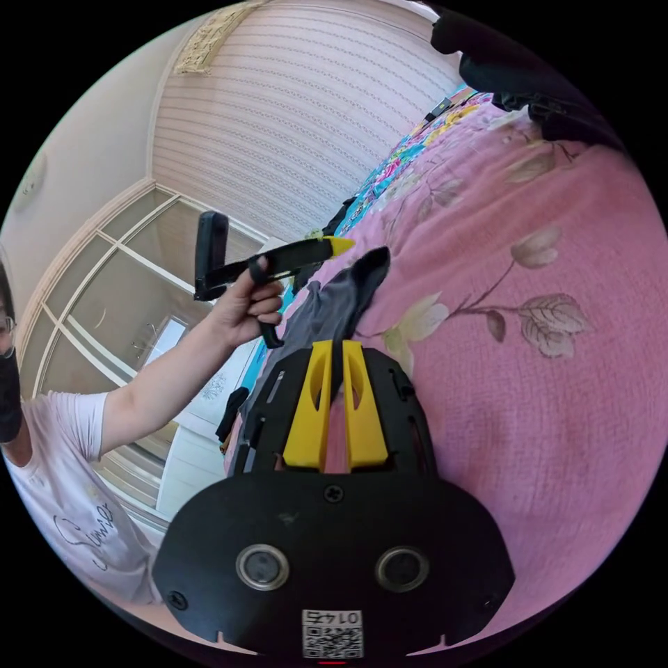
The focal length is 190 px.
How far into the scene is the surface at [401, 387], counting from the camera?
Looks like 8.5 cm.
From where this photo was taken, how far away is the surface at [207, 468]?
I'd say 115.4 cm.
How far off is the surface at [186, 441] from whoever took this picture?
It's 113.1 cm away.
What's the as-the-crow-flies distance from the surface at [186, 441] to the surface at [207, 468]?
Best guess: 27.3 cm.
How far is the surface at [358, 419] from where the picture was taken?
Approximately 7.2 cm.
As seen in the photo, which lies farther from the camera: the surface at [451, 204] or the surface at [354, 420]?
the surface at [451, 204]
